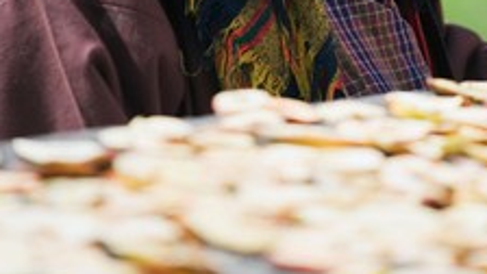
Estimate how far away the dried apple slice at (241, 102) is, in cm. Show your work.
Opposite edges: (211, 105), (270, 97)
Physical size ≈ 3.9 cm
Apparent size = √((270 − 211)² + (105 − 97)²) = 60 px
Focal length ≈ 4780 px
Depth = focal length × physical size ÷ apparent size = 4780 × 3.9 ÷ 60 = 310.7 cm
